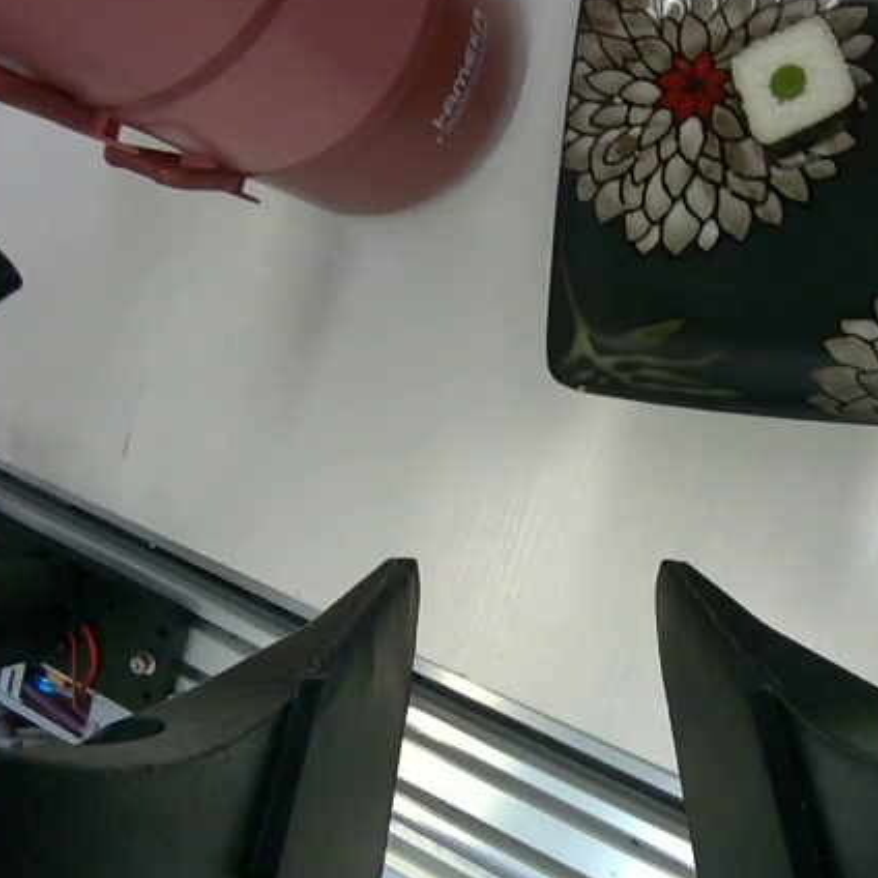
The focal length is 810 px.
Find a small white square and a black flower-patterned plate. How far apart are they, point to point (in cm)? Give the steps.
Small white square: pixel (792, 77), depth ≈ 31.2 cm
Black flower-patterned plate: pixel (856, 274), depth ≈ 32.7 cm
Difference across the image ≈ 7.9 cm
Depth difference = 32.7 - 31.2 = 1.5 cm
Total distance = √(difference across the image² + depth difference²) = √(7.9² + 1.5²) = 8.0 cm
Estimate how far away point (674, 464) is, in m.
0.365
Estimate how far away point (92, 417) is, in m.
0.479
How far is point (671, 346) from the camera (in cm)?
35.0
